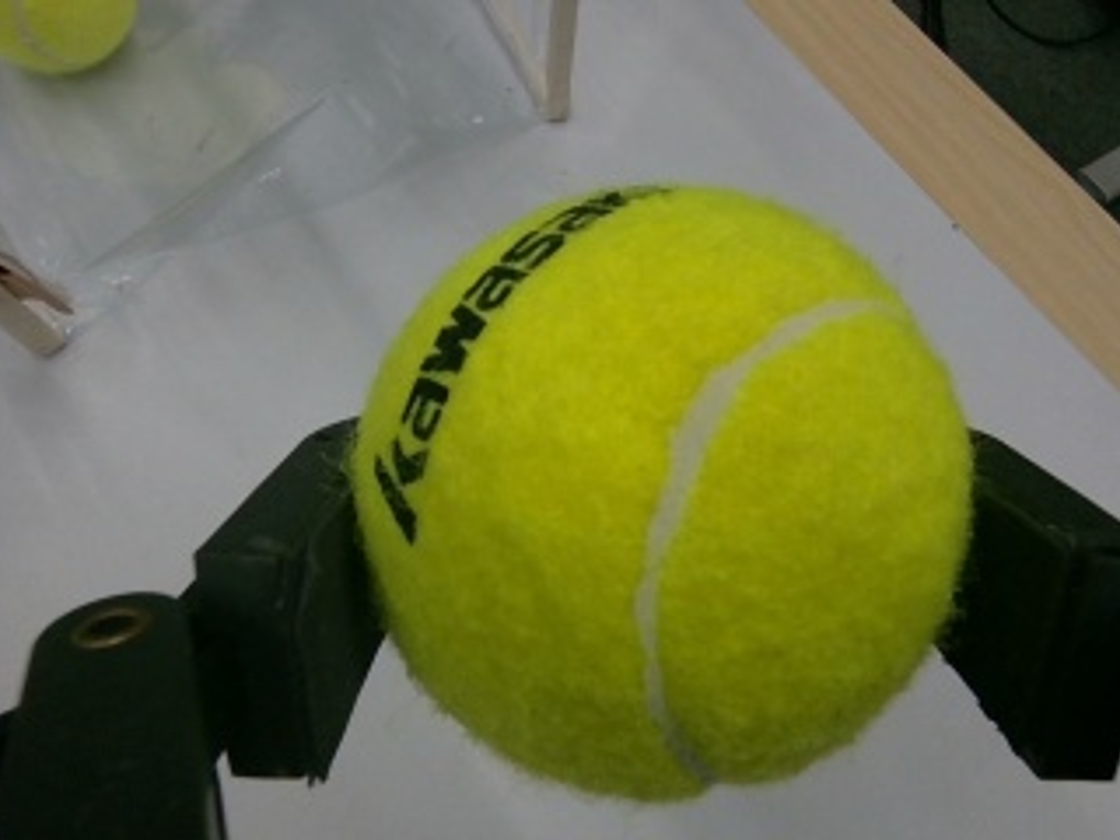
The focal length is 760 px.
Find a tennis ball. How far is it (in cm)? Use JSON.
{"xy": [659, 460], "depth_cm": 6.1}
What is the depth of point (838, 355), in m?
0.065
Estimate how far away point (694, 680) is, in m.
0.063
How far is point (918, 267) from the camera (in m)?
0.321
